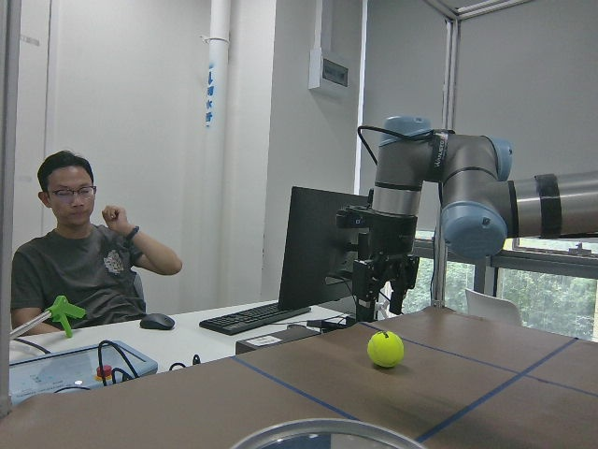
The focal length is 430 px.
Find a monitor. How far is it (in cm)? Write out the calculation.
Location: (320, 250)
Opposite edges: (318, 303), (331, 192)
Size in the image = √((331 - 318)² + (303 - 192)²) = 112 px
Actual size ≈ 31.1 cm
Depth = focal length × actual size / size in the image = 430 × 31.1 / 112 = 119.4 cm
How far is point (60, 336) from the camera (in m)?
1.225
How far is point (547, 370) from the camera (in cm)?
85.4
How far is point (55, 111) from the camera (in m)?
2.296
